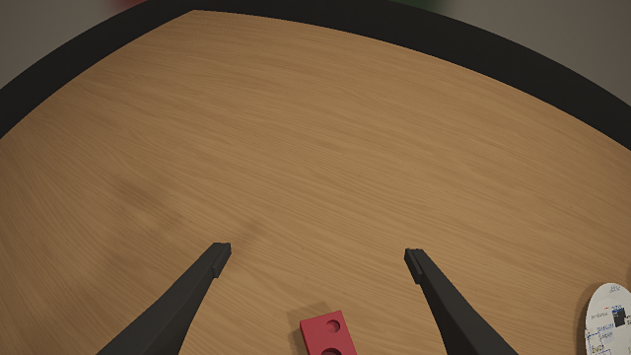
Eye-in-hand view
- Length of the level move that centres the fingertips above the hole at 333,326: 2.3 cm
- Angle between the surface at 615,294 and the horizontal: 34°
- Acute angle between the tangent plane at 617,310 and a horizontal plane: 0°
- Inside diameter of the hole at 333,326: 1.3 cm
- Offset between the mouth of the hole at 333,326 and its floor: 0.9 cm
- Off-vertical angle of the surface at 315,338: 90°
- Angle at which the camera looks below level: 49°
